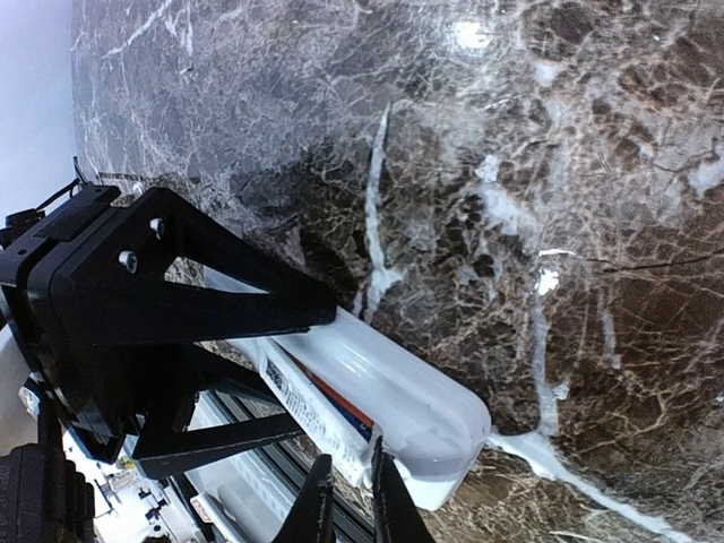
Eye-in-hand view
Prompt: For the log: distance between the spot at pixel 317,308 and the spot at pixel 57,136? (in millimeters) Answer in a sentence.
Response: Measured point to point, the spot at pixel 317,308 and the spot at pixel 57,136 are 658 mm apart.

Prompt: depth of the spot at pixel 373,216
(in millimeters) Answer in a sentence.
Response: The range from the camera to the spot at pixel 373,216 is 107 mm.

Prompt: please estimate depth for the spot at pixel 395,291
(in millimeters) Answer in a sentence.
Response: From the lens, the spot at pixel 395,291 is about 110 mm away.

Prompt: The spot at pixel 582,492 or the spot at pixel 181,218: which one is nearer the camera? Answer in a sentence.
Response: Between the spot at pixel 181,218 and the spot at pixel 582,492, the nearer to the camera turns out to be the spot at pixel 582,492.

Prompt: What is the distance between the camera and the spot at pixel 312,36? (in millimeters) Answer in a sentence.
Response: The spot at pixel 312,36 is at a depth of 101 mm.

Prompt: Give the depth of the spot at pixel 317,308 relative to the camera. (in millimeters) Answer in a sentence.
Response: Relative to the camera, the spot at pixel 317,308 sits at a depth of 117 mm.

